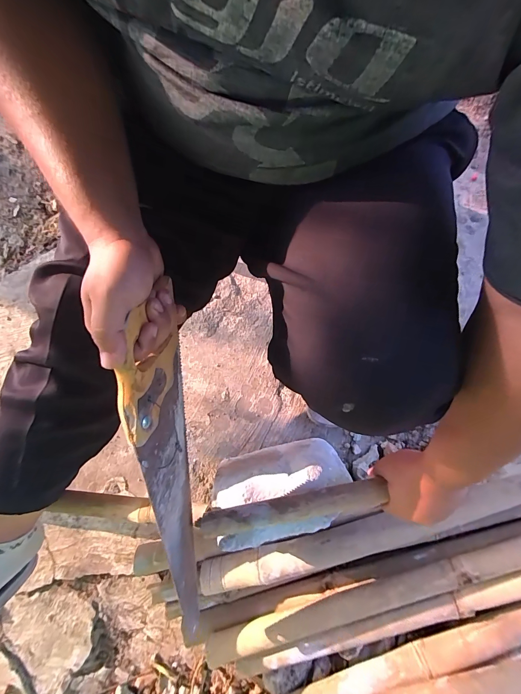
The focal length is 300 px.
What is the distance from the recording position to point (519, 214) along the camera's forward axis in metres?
0.184

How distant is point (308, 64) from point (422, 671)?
78.8cm

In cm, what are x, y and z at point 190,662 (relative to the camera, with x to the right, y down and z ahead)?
(-13.6, 61.9, 59.5)

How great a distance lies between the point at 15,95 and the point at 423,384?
1.276ft

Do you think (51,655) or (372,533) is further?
(51,655)

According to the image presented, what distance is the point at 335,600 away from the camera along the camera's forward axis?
0.521 m

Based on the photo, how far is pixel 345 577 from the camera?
55.1 cm

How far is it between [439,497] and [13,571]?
61.4 centimetres

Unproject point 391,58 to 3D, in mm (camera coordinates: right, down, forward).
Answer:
(68, -150, 157)

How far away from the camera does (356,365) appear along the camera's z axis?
0.822 ft

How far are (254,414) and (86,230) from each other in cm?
48.6

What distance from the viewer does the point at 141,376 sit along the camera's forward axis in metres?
0.280

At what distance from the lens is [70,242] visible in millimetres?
339

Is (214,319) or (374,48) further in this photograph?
(214,319)

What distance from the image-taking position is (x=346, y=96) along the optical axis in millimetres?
187

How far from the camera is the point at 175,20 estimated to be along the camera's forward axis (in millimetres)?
186

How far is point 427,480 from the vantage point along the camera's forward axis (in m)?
0.359

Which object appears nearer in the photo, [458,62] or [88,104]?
[458,62]

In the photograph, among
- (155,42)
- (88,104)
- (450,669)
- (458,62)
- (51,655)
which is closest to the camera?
(458,62)

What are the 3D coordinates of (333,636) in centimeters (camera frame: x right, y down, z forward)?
(11.9, 47.8, 49.9)

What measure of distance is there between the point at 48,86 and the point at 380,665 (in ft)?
2.881

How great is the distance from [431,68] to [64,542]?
85.1 centimetres

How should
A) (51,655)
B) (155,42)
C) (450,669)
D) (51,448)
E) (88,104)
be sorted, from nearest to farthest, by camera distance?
(155,42), (88,104), (51,448), (450,669), (51,655)
